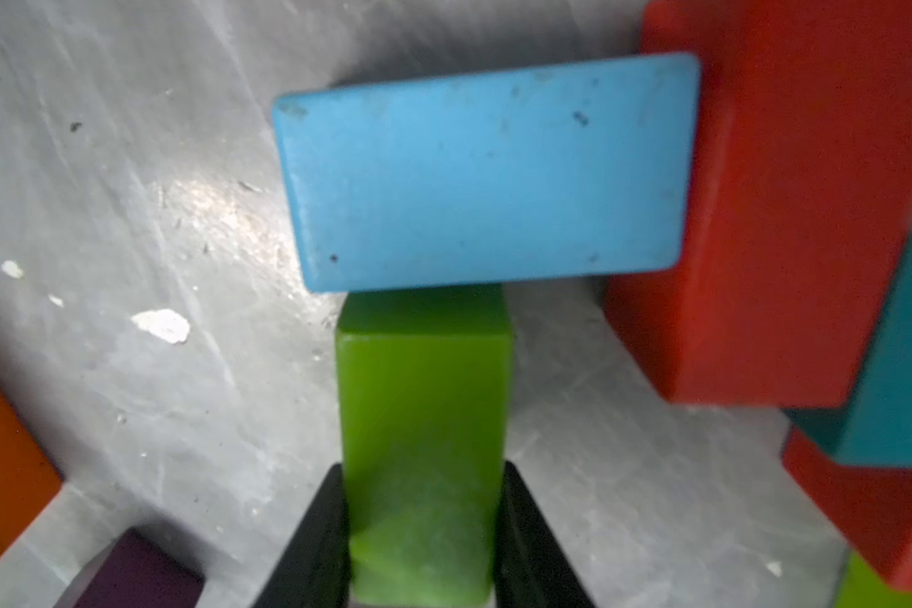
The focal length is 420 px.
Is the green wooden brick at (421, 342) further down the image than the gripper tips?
No.
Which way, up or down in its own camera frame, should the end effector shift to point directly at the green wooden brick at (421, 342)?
Shift up.
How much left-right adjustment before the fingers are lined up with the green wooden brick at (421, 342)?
3 mm right.
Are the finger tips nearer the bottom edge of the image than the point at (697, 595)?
No.
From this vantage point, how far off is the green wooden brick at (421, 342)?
That's 67 mm.
